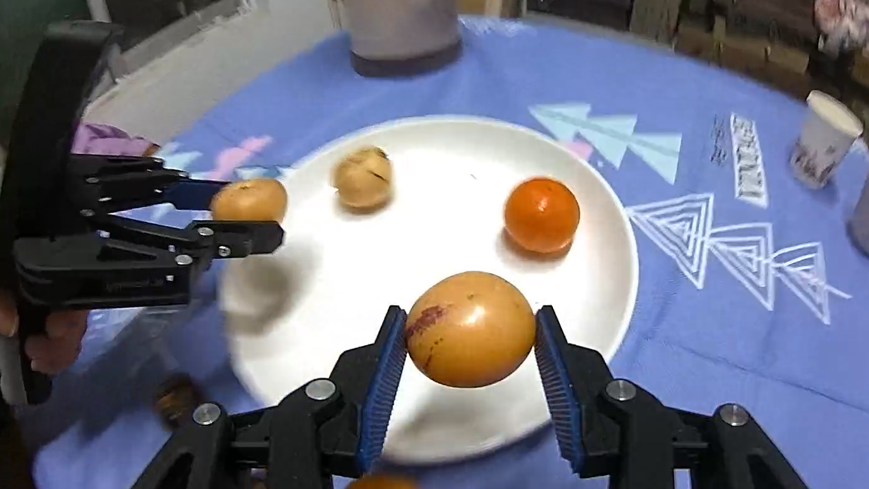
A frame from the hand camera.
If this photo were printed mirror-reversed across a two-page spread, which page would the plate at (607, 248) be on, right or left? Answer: Left.
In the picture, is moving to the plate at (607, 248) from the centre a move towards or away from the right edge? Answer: Towards.
